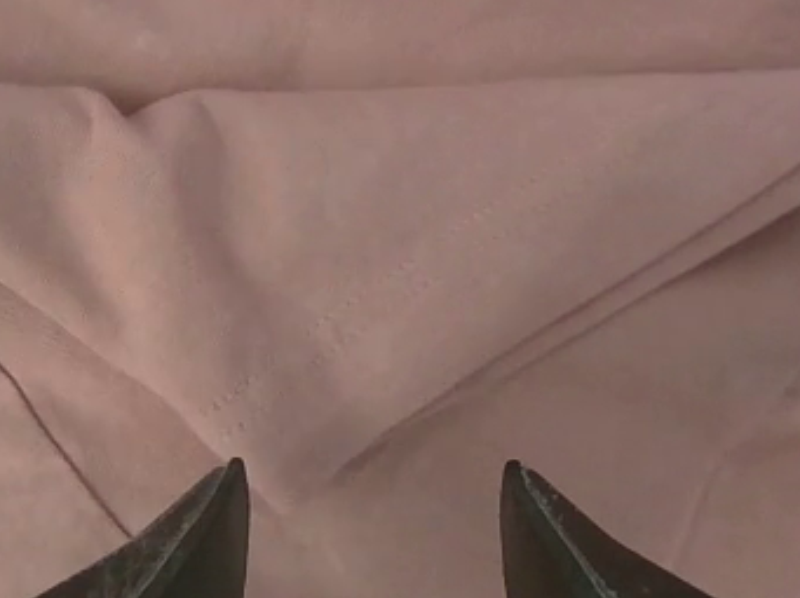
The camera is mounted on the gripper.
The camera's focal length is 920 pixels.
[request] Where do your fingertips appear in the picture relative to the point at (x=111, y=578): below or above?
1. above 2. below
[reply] 1. above
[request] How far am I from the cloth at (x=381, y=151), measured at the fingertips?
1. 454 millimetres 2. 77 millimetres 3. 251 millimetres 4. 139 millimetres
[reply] 2. 77 millimetres
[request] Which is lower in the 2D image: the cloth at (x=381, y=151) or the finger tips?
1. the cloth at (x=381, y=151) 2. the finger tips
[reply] 2. the finger tips
